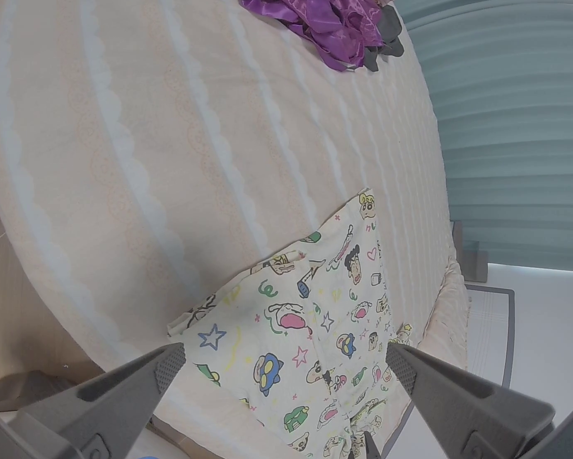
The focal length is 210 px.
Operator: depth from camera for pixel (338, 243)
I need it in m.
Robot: 0.264 metres.
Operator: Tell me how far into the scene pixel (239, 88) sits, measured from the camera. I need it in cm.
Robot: Maybe 19.1 centimetres.
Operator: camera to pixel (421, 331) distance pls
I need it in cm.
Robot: Approximately 68.2 centimetres.
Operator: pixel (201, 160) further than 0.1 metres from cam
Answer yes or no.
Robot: Yes.
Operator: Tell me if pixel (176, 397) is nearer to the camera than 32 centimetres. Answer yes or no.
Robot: Yes.
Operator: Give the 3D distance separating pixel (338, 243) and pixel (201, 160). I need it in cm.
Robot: 18.2 centimetres or so.
